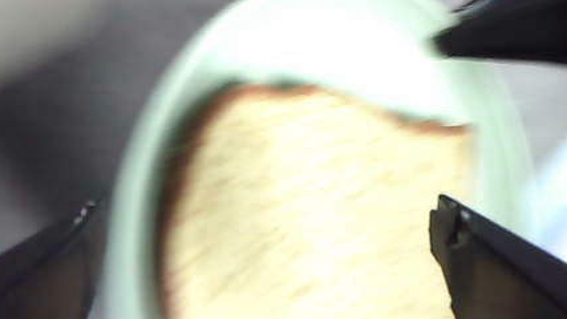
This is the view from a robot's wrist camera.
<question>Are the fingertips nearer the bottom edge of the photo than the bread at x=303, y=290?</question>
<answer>no</answer>
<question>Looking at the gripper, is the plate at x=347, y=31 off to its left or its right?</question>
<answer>right</answer>
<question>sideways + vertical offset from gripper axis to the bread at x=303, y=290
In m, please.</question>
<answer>right: 0.012 m, then down: 0.071 m</answer>
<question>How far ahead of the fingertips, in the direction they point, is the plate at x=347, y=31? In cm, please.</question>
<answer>13.4 cm</answer>
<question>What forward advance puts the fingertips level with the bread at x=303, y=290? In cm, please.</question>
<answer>6.5 cm</answer>
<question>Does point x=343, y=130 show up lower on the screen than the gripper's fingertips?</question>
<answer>no</answer>
